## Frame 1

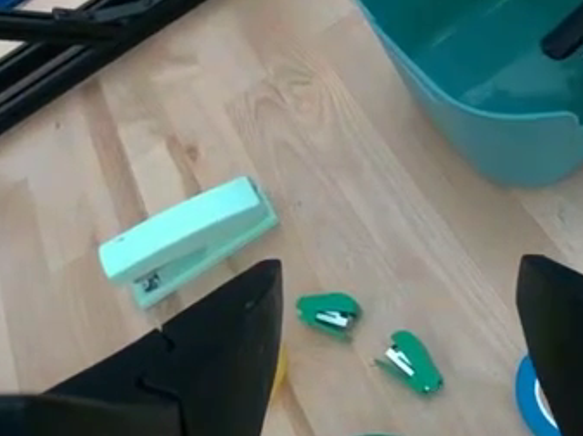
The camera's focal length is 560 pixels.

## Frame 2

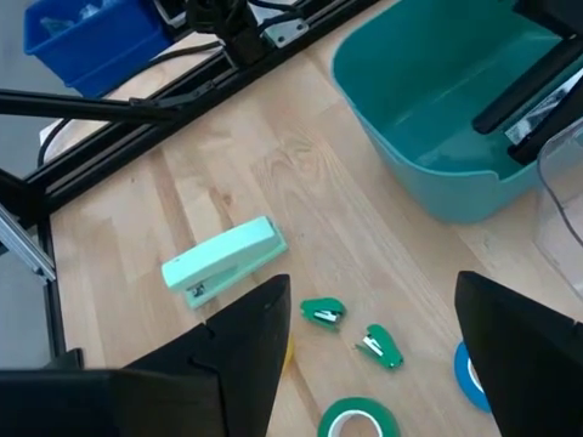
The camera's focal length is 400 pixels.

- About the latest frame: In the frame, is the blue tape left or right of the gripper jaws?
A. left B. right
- B
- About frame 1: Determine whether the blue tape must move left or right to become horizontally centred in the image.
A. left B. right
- A
